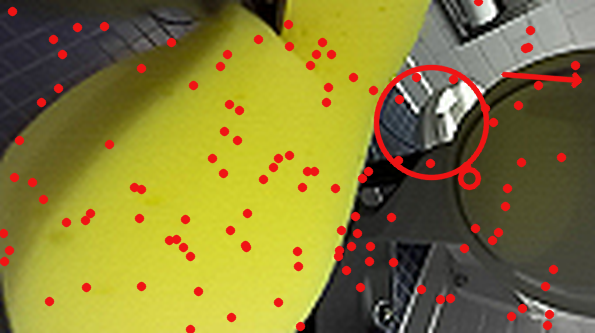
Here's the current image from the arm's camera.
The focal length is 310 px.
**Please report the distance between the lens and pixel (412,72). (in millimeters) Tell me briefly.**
Close to 1193 mm.

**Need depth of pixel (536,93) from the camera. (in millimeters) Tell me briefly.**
Roughly 170 mm from the viewpoint.

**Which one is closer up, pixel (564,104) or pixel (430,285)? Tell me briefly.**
Pixel (564,104), by the look of it.

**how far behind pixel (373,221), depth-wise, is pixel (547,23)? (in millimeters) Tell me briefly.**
Depth difference is 665 mm.

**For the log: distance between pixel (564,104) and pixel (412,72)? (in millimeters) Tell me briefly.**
About 1118 mm apart.

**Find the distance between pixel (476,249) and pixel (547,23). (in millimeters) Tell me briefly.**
Just about 1124 mm.

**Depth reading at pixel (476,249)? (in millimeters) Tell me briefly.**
It's 179 mm away.

